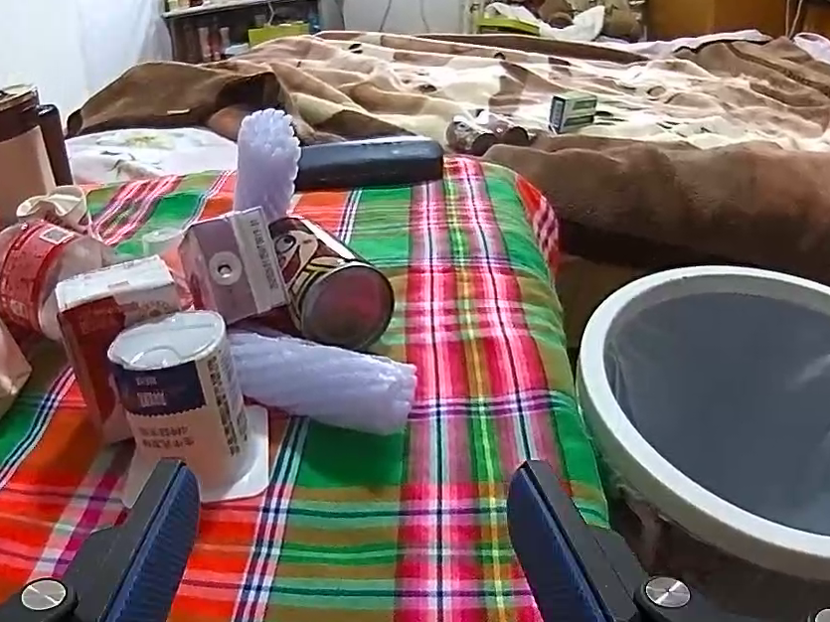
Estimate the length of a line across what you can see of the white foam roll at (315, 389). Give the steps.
Real span ~ 3.0 cm
Opposite edges: (309, 417), (325, 346)
Span in pixels = sqrt((325 - 309)**2 + (417 - 346)**2) = 73 px
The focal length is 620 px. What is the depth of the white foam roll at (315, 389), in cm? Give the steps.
Depth = focal length * real span / span in pixels = 620 * 3.0 / 73 = 25.5 cm
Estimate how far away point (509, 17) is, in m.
2.330
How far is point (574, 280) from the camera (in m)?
0.713
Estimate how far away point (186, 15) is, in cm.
233.0
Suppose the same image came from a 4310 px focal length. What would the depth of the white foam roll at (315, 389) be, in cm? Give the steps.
Depth = focal length * real span / span in pixels = 4310 * 3.0 / 73 = 177.1 cm
